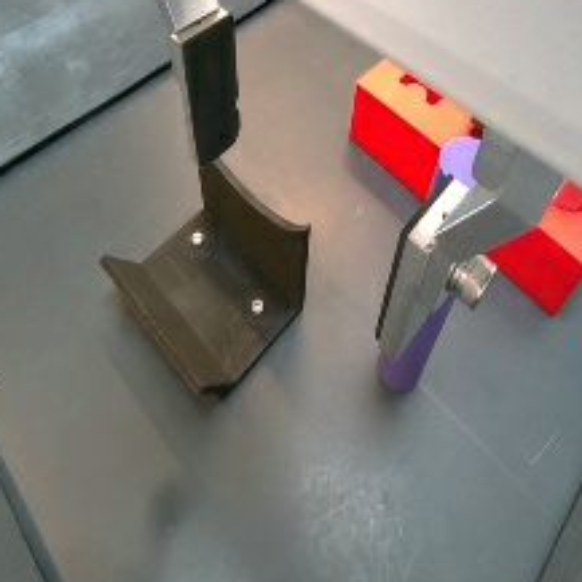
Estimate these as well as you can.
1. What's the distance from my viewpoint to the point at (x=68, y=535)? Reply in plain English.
Depth: 260 mm.
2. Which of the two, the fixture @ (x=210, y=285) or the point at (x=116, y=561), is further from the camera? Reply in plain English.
The fixture @ (x=210, y=285), it's more distant.
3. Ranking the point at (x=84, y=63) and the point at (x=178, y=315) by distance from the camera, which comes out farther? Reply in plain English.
Looks like the point at (x=84, y=63).
